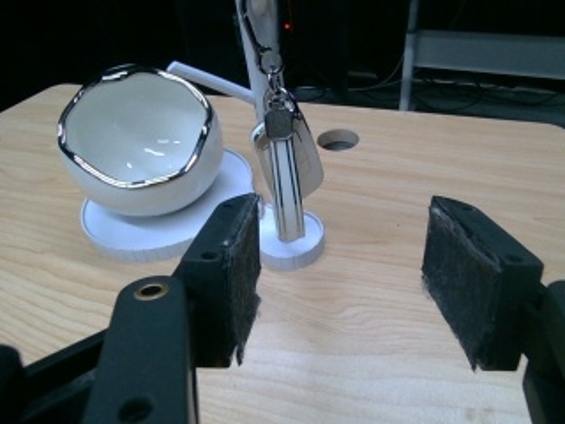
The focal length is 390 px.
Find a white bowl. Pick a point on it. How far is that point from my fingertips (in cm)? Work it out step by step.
Where the fingertips would meet: pixel (342, 234), depth ≈ 11.2 cm
White bowl: pixel (140, 133), depth ≈ 37.4 cm
Ahead = object depth - fingertip depth = 37.4 - 11.2 = 26.2 cm
Right of the fingertips ≈ -17.6 cm
Down from the fingertips ≈ -8.3 cm
Total distance = √(ahead² + right² + down²) = √(26.2² + (-17.6)² + (-8.3)²) = 32.6 cm
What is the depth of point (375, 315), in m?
0.27
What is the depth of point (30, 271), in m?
0.34
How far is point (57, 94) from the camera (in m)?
0.64
